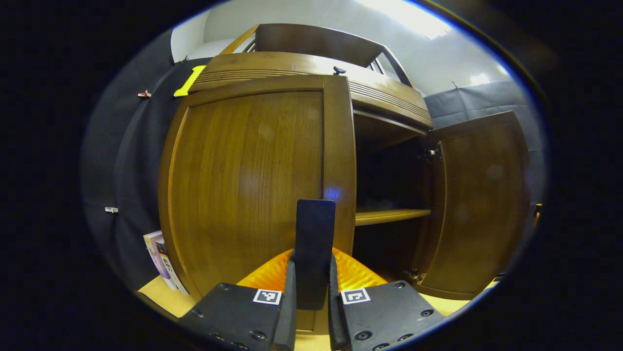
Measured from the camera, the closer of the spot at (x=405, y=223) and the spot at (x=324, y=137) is the spot at (x=324, y=137).
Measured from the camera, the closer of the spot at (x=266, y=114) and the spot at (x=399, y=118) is the spot at (x=266, y=114).
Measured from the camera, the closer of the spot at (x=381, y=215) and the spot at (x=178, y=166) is the spot at (x=178, y=166).
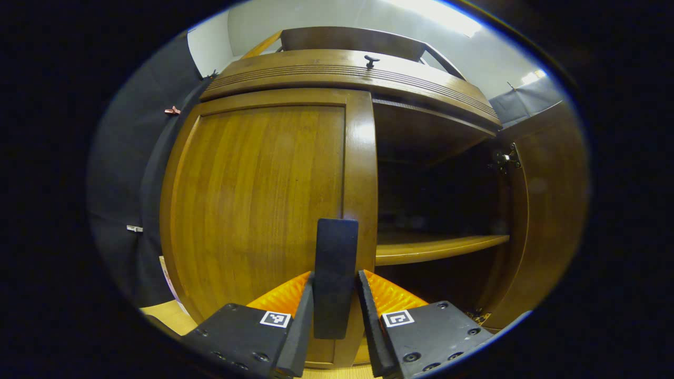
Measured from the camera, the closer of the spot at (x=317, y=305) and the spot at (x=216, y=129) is the spot at (x=317, y=305).
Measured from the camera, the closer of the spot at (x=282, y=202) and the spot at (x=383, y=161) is the spot at (x=282, y=202).
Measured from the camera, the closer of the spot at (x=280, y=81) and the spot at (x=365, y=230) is the spot at (x=365, y=230).
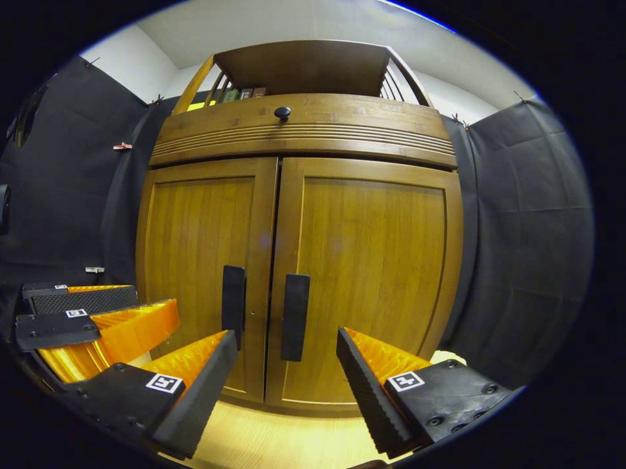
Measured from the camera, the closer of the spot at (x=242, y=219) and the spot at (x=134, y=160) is the spot at (x=242, y=219).
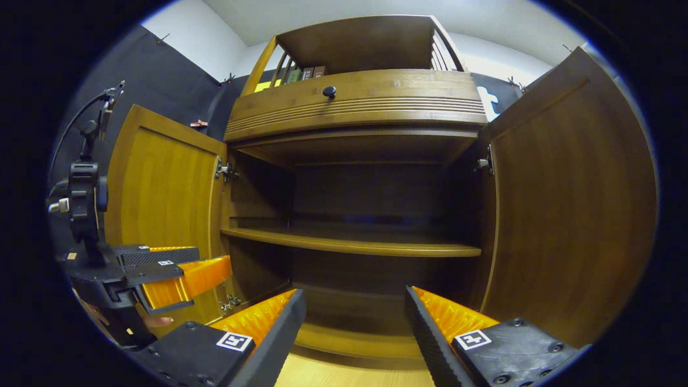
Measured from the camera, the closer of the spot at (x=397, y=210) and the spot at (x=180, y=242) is the spot at (x=180, y=242).
